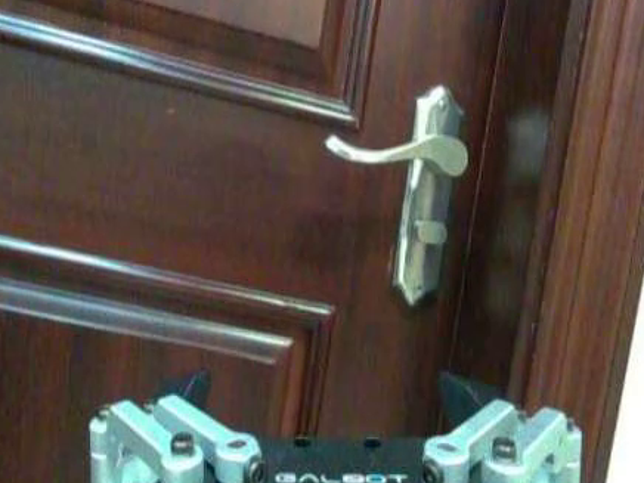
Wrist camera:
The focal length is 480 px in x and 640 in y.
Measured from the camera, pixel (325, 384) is 0.44 m away.
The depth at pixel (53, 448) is 0.40 m.
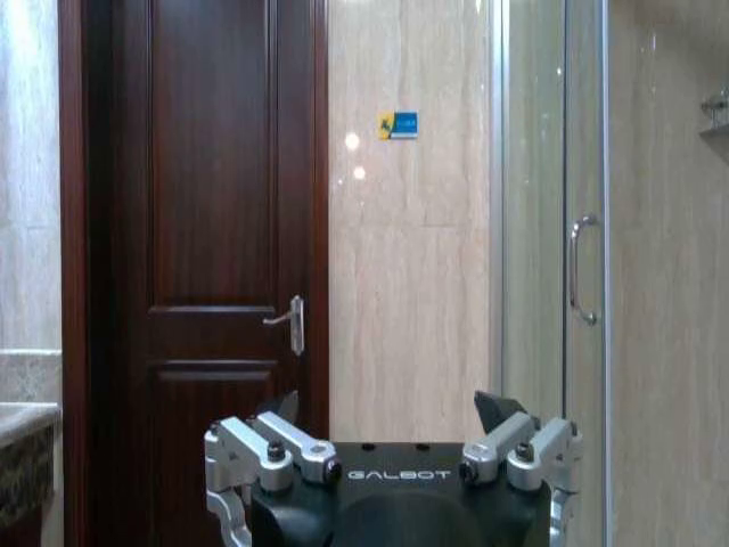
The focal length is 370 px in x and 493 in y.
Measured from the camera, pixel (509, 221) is 1.10 m away.
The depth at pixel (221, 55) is 1.25 m.
